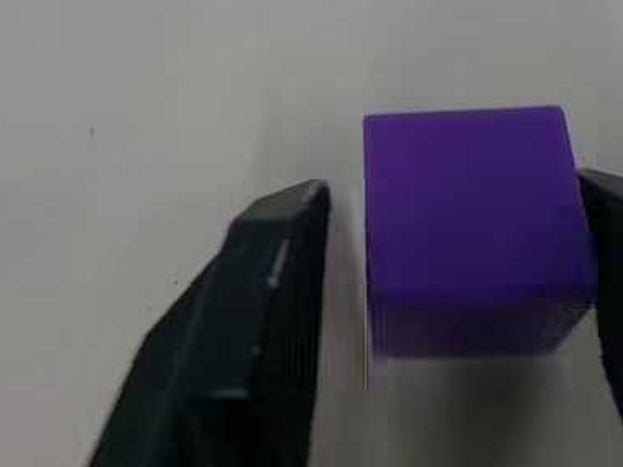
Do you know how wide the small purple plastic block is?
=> The width of the small purple plastic block is 0.029 meters.
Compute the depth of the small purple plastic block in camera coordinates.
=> Looking through the camera, the small purple plastic block is about 0.081 meters away.
